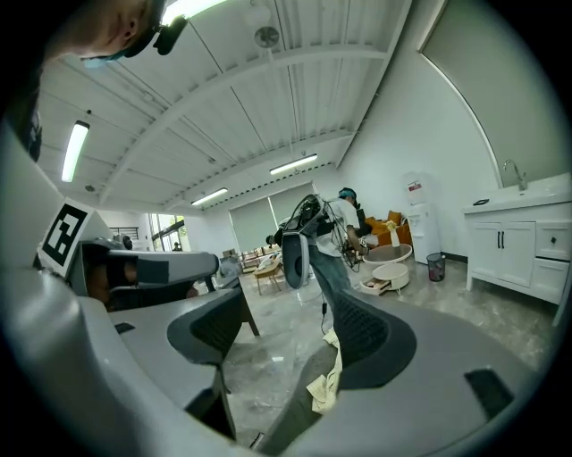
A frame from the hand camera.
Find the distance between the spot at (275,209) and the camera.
4.514 m
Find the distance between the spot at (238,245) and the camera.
4.749 m
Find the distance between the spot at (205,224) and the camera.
4.807 m
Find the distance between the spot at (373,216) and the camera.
3.087 m
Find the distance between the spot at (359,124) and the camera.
2.112 m
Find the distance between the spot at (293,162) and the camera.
2.903 m
